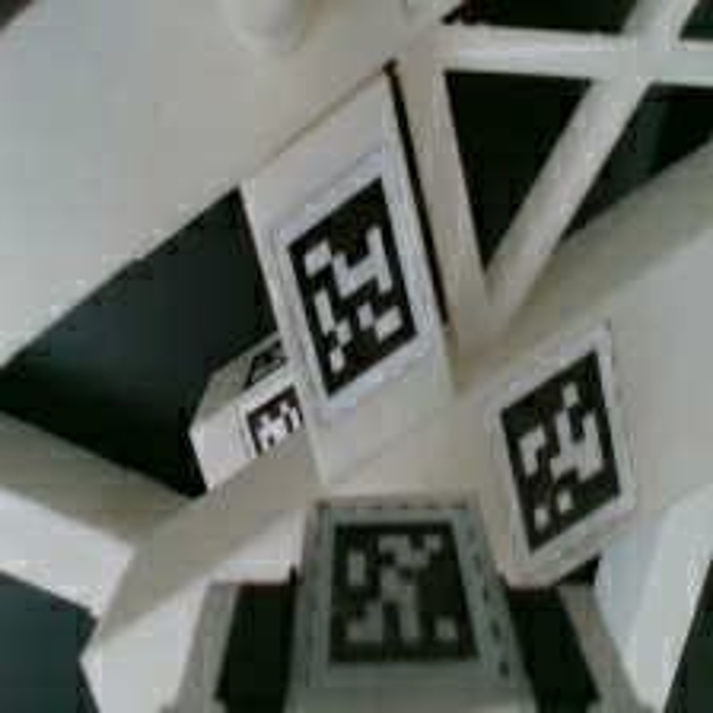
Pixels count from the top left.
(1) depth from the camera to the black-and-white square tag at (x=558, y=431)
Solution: about 0.10 m
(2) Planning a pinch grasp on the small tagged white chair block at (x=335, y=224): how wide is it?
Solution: about 0.03 m
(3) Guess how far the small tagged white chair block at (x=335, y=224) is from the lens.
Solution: about 0.10 m
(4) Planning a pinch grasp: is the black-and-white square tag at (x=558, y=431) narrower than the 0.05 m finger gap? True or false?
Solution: true
